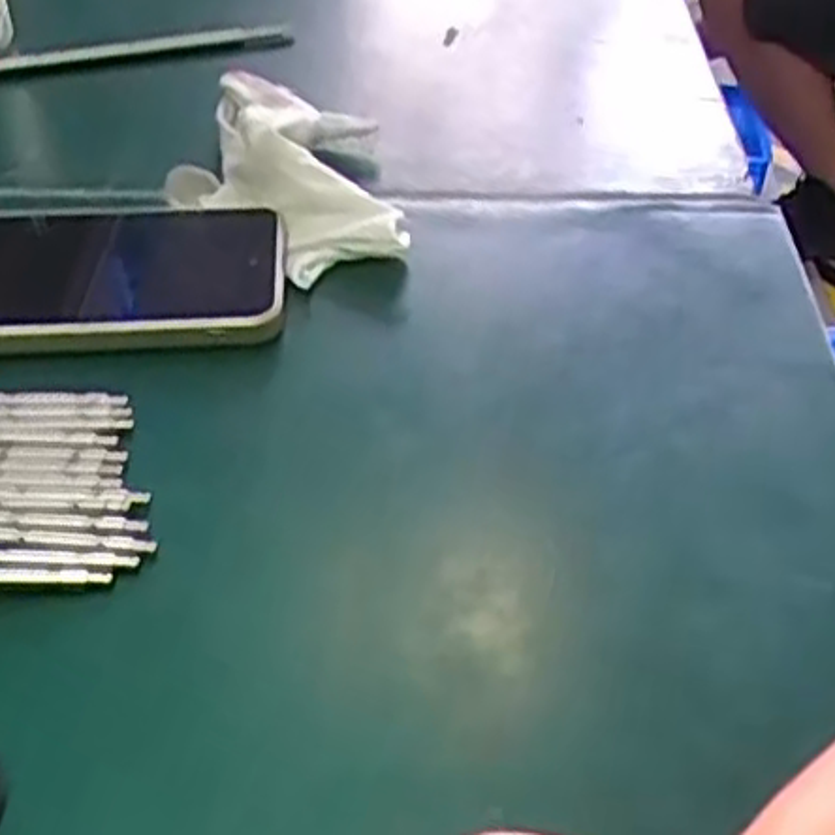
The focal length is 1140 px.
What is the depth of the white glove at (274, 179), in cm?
46.7
